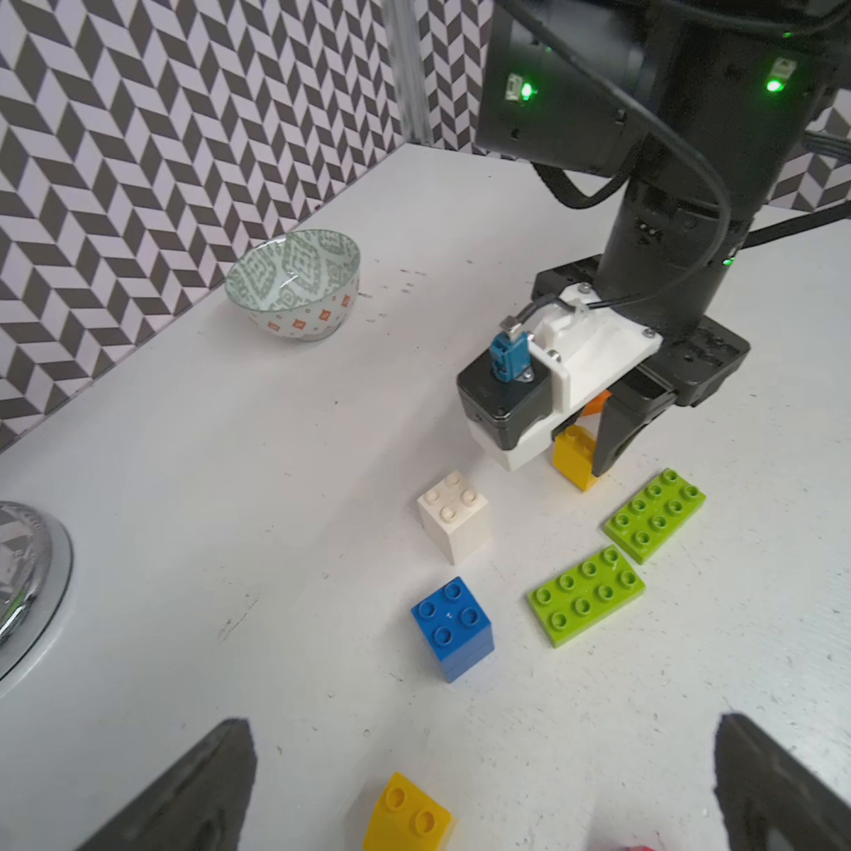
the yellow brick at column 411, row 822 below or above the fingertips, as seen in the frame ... Below
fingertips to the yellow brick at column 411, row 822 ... Left by 0.8 inches; down by 5.7 inches; forward by 2.2 inches
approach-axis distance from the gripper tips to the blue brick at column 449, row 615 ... 4.7 inches
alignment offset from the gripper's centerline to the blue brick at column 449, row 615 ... Left by 0.1 inches; down by 3.6 inches
